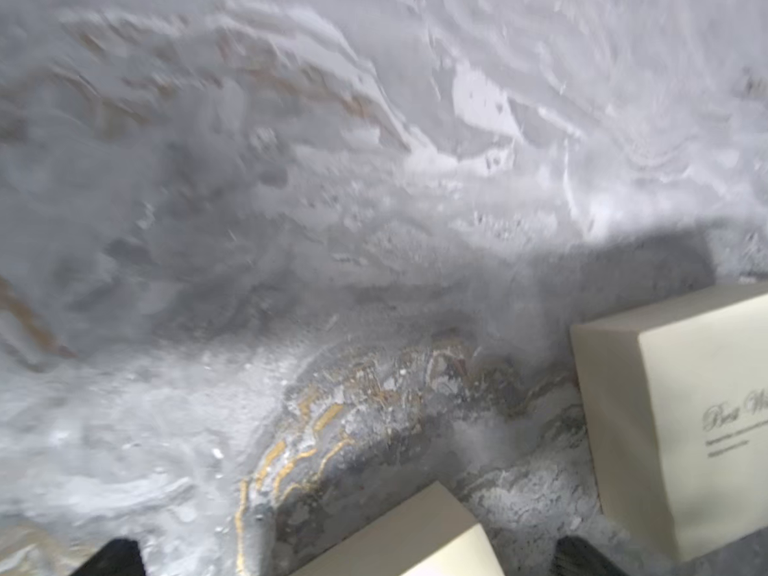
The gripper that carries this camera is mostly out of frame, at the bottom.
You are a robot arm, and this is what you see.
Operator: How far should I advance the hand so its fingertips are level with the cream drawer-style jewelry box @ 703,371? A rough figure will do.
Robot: The forward distance from the fingertips along the gripper's axis to the cream drawer-style jewelry box @ 703,371 is 7 cm.
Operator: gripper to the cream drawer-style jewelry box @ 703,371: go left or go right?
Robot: The lateral correction needed for the cream drawer-style jewelry box @ 703,371 is to the right.
